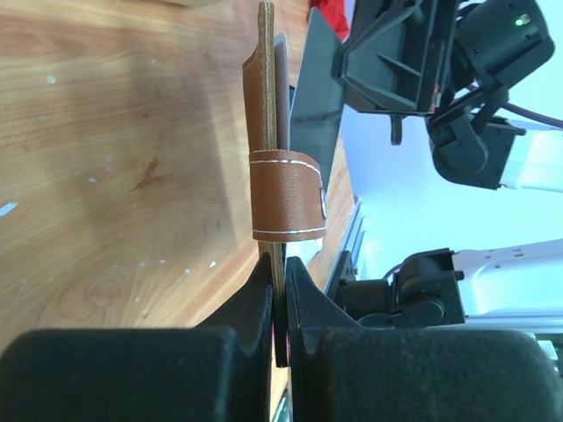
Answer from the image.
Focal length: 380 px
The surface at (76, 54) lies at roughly 0.16 m from the camera.
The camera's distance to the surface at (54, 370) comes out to 0.03 m.
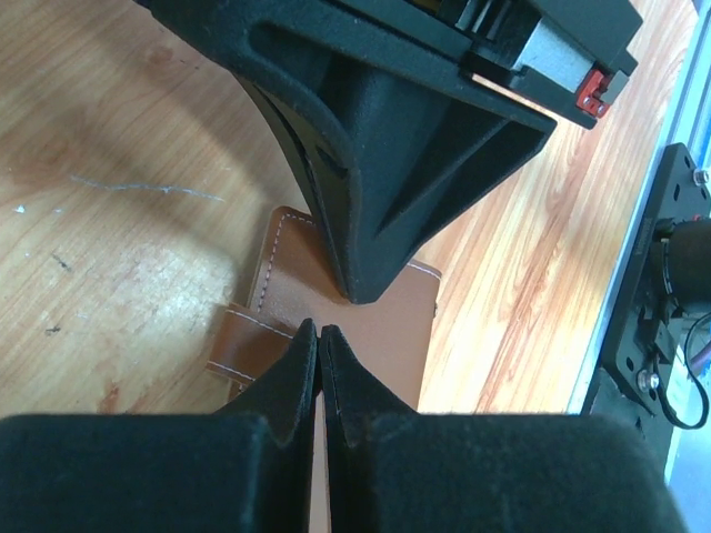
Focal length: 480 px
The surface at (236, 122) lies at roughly 0.16 m from the camera.
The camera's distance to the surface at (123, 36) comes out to 0.14 m.
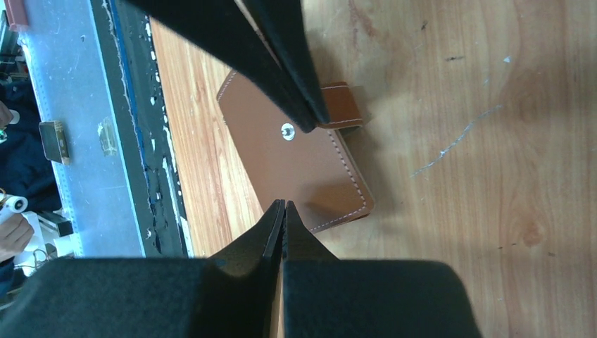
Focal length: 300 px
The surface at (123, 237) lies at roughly 0.42 m from the camera.
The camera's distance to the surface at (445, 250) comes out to 0.13 m.
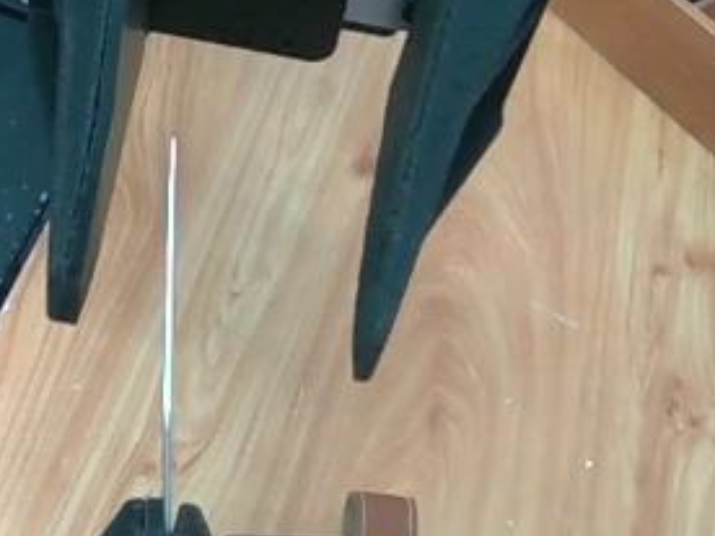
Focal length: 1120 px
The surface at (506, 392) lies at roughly 0.46 m from the camera.
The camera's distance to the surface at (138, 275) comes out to 0.44 m.
